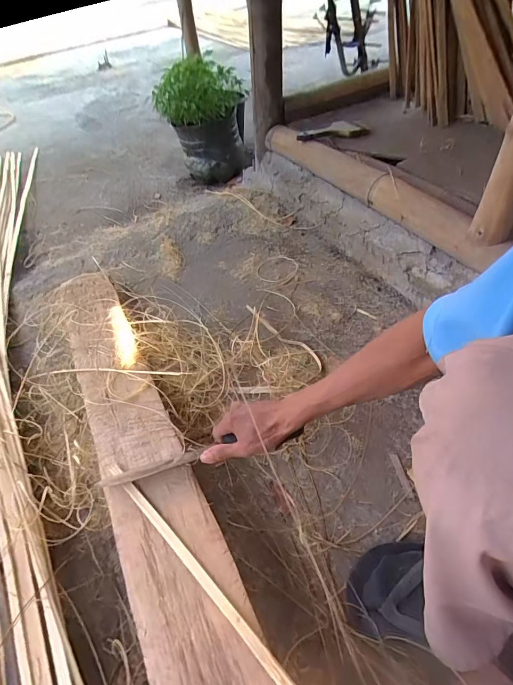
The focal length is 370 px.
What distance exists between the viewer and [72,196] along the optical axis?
4.715ft

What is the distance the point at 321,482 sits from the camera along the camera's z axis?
1.987ft

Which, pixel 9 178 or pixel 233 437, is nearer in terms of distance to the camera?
pixel 233 437

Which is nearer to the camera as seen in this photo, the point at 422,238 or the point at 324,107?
the point at 422,238

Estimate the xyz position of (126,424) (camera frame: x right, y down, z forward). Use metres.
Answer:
(-0.218, 0.138, 0.619)

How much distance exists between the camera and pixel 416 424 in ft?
2.161

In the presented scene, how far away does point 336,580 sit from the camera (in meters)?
0.515

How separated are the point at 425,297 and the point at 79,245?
1058 millimetres

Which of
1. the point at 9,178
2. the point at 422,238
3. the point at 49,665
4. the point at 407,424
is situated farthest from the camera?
the point at 9,178

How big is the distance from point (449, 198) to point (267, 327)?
0.485 meters

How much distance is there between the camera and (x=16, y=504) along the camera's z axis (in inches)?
22.20

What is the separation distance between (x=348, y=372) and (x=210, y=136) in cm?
112.6

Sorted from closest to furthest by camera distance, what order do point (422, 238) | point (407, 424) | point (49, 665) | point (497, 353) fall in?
point (497, 353) → point (49, 665) → point (407, 424) → point (422, 238)

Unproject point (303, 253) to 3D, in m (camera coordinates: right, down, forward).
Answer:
(0.128, -0.246, 1.018)

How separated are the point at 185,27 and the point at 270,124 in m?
0.975

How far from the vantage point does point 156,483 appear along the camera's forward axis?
1.752 ft

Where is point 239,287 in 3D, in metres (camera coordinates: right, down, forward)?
(-0.045, -0.141, 0.954)

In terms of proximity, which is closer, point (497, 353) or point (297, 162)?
point (497, 353)

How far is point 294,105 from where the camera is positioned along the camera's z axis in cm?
111.5

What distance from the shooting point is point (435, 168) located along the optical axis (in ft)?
2.826

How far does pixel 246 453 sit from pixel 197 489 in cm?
9.0

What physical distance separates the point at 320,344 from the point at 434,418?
2.012ft

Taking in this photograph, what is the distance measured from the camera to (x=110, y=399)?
2.114 ft
